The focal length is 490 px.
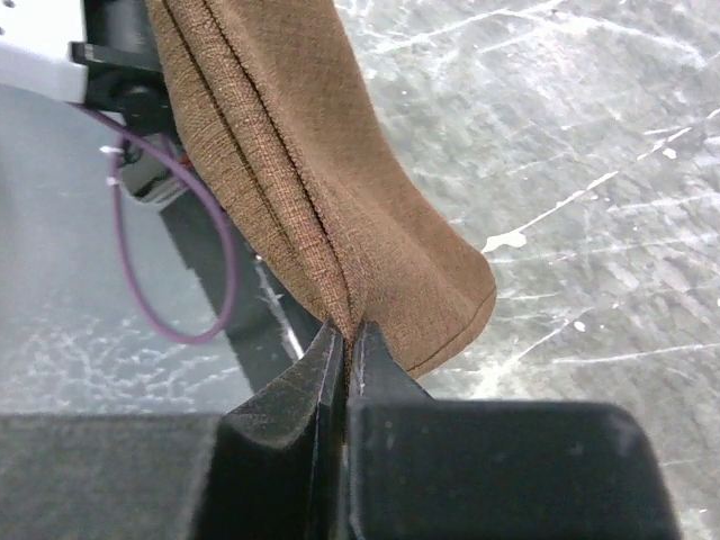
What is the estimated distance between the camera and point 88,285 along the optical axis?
0.479m

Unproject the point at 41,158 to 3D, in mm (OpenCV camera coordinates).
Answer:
(-331, -116, 512)

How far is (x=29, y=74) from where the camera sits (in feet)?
1.009

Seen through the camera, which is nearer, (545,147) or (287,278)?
(287,278)

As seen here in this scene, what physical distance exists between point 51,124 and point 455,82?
41.6 centimetres

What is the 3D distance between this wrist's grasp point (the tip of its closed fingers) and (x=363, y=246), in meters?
0.025

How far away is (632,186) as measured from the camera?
1.154 ft

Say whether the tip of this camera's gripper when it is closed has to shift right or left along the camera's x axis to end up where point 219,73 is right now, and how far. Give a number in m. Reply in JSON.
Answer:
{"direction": "left", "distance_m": 0.037}

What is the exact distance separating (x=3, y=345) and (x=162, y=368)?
0.628ft

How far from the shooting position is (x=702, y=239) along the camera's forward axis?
0.336 meters

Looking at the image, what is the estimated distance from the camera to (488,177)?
1.255 feet

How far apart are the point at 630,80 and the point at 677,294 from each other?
16.3 centimetres

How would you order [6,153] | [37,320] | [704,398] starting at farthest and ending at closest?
1. [6,153]
2. [37,320]
3. [704,398]

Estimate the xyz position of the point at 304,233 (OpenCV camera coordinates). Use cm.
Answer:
(-1.5, -1.0, 13.7)

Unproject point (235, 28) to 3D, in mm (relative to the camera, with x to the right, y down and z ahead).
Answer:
(-35, -67, 136)

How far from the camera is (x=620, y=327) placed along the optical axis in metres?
0.345

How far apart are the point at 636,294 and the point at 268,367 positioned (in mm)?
292

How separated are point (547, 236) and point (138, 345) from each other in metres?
0.370

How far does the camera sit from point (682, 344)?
1.093ft

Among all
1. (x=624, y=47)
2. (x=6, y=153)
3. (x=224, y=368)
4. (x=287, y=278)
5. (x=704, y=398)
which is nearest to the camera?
(x=287, y=278)

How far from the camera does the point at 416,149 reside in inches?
15.78

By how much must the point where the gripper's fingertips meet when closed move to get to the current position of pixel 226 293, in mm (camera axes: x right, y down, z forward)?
(-115, 2, 283)

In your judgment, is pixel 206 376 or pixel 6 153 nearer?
pixel 206 376

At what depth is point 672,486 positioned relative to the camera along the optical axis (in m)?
0.327

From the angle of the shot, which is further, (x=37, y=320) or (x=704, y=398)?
(x=37, y=320)

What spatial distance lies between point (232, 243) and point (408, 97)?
0.645 ft

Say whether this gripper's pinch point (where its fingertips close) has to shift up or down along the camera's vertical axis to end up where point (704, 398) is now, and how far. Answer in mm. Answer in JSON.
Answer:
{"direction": "down", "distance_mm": 71}
